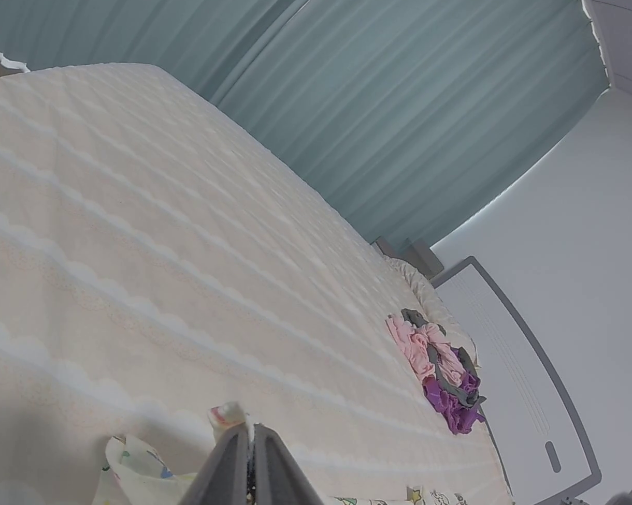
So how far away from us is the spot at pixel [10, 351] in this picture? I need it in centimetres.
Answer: That's 8.1 cm.
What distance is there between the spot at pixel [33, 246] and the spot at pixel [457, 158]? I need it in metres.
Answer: roughly 1.982 m
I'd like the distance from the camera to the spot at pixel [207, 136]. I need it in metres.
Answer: Somewhere near 0.615 m.
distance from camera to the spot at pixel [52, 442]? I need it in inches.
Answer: Depth: 2.9 in.
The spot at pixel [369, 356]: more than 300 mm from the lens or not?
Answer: yes
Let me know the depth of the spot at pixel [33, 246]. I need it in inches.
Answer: Somewhere near 5.1 in.
